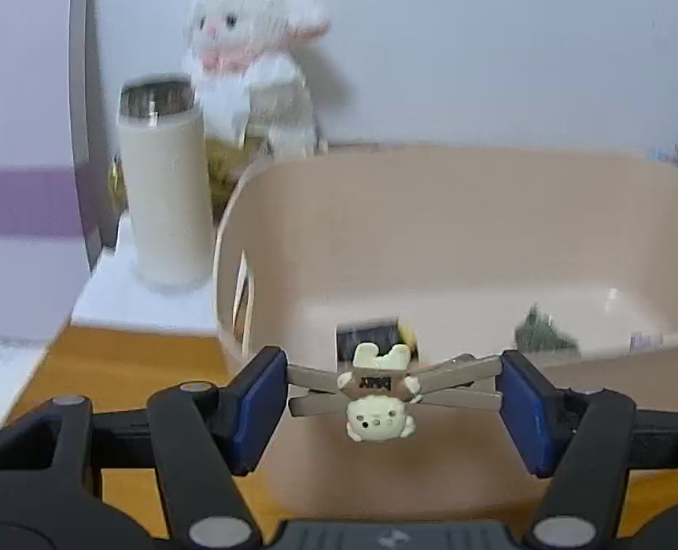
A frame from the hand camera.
<question>Straight-line distance, the spot at pixel (x=193, y=254) to the spot at pixel (x=627, y=450)?
Options: 1013 mm | 397 mm | 248 mm | 634 mm</question>
<answer>397 mm</answer>
<question>Answer this for the image: the spot at pixel (x=366, y=230) closer to the camera than the spot at pixel (x=627, y=450)?
Options: No | Yes</question>
<answer>No</answer>
<question>Who's closer to the camera, the spot at pixel (x=193, y=254) or the spot at pixel (x=496, y=141)?
Options: the spot at pixel (x=193, y=254) | the spot at pixel (x=496, y=141)</question>
<answer>the spot at pixel (x=193, y=254)</answer>
<question>Which has the lower depth value, the spot at pixel (x=191, y=173) or the spot at pixel (x=57, y=284)?
Options: the spot at pixel (x=191, y=173) | the spot at pixel (x=57, y=284)</question>
<answer>the spot at pixel (x=191, y=173)</answer>
<question>Where along the depth axis is the spot at pixel (x=598, y=222), counting from the camera?
Options: 265 mm | 403 mm</question>
<answer>403 mm</answer>
